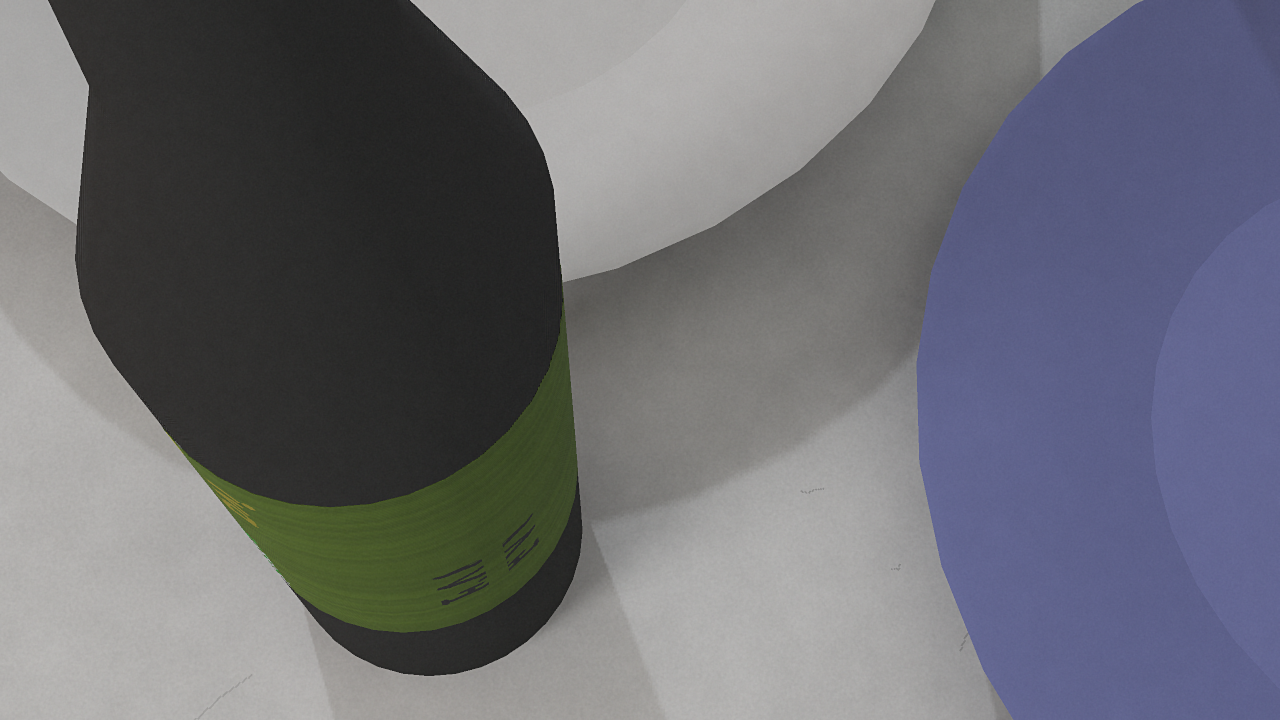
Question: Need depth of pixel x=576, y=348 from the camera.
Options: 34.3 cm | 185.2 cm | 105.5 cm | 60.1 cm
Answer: 34.3 cm

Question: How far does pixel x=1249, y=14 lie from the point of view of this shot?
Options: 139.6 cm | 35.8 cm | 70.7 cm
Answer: 35.8 cm

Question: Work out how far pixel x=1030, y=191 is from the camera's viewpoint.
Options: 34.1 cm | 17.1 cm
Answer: 34.1 cm

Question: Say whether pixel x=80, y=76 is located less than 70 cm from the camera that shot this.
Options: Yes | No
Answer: Yes

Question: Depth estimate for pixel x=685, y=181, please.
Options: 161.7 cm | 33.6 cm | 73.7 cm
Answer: 33.6 cm

